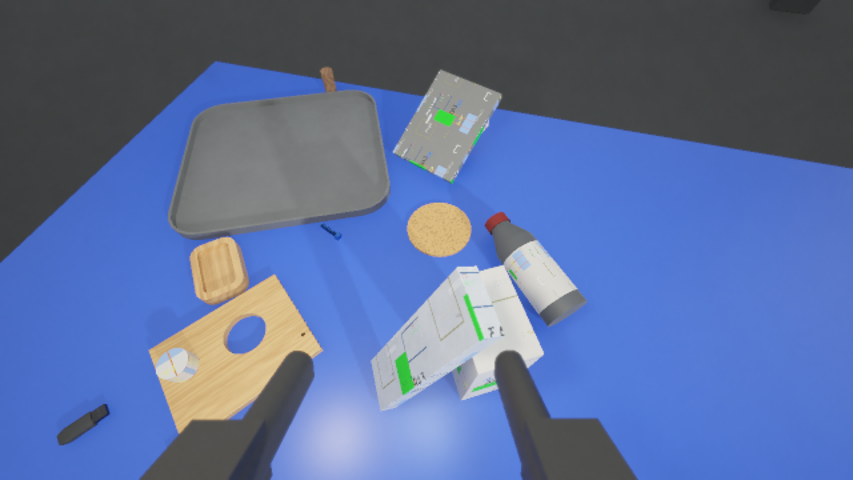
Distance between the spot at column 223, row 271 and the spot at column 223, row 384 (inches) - 5.3 in
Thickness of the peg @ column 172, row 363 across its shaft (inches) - 1.2 in
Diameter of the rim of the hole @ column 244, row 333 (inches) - 1.8 in
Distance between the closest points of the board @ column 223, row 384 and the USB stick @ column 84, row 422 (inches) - 2.0 in
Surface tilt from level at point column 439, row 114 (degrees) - 28 deg
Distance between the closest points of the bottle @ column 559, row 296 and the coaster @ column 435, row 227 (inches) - 0.8 in
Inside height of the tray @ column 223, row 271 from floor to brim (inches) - 0.3 in
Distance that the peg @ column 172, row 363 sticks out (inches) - 0.8 in
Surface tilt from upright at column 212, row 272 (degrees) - 90 deg
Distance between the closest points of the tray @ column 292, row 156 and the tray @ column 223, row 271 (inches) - 0.5 in
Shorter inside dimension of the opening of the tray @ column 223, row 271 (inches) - 1.5 in
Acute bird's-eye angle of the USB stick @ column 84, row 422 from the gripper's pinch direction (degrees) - 41 deg
